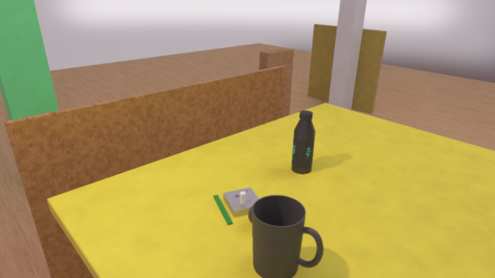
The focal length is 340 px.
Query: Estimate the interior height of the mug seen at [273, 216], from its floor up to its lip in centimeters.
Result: 10.2 cm
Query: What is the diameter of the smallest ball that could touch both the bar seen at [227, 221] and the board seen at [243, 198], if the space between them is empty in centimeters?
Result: 0.8 cm
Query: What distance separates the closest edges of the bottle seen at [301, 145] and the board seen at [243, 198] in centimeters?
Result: 14.1 cm
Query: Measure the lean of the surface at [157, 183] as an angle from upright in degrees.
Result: 90 degrees
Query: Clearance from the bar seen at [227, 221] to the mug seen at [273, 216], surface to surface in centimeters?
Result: 8.7 cm
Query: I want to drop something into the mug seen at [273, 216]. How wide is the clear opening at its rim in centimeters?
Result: 7.6 cm
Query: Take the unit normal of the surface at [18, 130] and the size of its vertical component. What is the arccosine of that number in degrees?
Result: 90 degrees
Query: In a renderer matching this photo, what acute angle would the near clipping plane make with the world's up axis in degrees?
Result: 24 degrees
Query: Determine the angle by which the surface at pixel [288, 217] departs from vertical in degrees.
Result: 2 degrees
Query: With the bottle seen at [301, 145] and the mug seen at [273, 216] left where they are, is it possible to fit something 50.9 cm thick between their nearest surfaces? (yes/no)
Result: No
